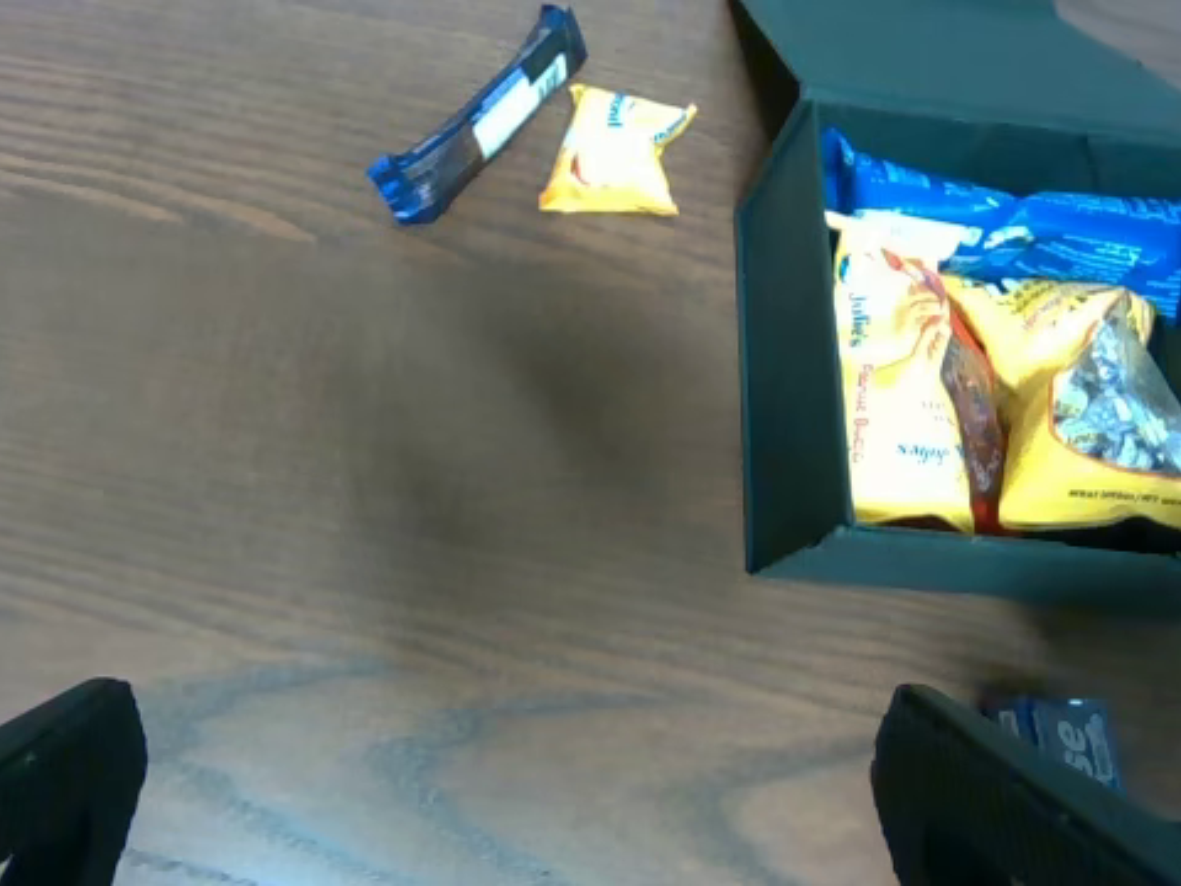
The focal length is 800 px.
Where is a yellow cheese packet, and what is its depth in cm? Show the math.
Position in the image: (608, 180)
Opposite edges: (607, 209), (628, 96)
Apparent size = √((628 − 607)² + (209 − 96)²) = 115 px
Real size ≈ 5.5 cm
Distance = focal length × real size ÷ apparent size = 800 × 5.5 ÷ 115 = 38.3 cm
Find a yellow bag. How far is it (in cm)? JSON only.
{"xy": [1118, 458], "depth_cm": 30.0}
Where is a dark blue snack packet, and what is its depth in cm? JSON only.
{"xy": [417, 175], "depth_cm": 35.4}
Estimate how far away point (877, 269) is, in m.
0.292
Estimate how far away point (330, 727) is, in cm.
29.7
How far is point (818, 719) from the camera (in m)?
0.313
